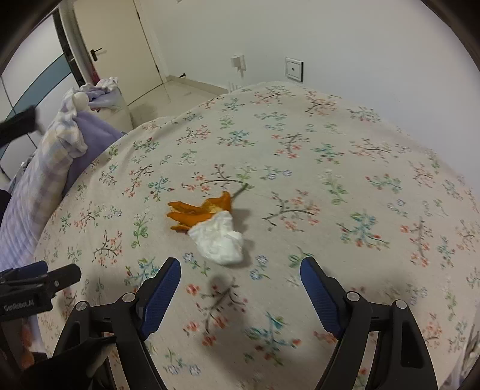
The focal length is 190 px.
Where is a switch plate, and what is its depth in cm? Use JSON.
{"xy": [294, 67], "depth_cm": 50.9}
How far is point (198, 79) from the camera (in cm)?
132.7
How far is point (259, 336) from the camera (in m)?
0.11
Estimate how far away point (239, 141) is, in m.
0.24
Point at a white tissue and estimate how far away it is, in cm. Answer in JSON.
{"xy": [219, 243], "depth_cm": 14.1}
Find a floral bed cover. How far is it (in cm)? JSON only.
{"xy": [340, 188], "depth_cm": 17.6}
